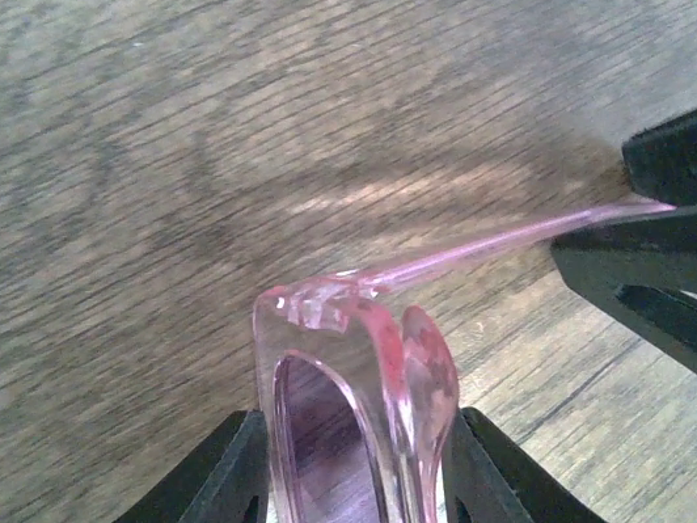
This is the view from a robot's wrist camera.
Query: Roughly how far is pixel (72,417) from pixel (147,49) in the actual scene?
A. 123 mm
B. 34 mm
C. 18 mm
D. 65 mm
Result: D
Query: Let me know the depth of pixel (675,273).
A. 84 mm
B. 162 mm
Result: A
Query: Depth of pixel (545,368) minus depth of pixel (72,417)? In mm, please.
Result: 33 mm
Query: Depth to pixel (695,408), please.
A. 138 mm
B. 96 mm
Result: A
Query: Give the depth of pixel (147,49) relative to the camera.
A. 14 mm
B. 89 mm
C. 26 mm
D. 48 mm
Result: B
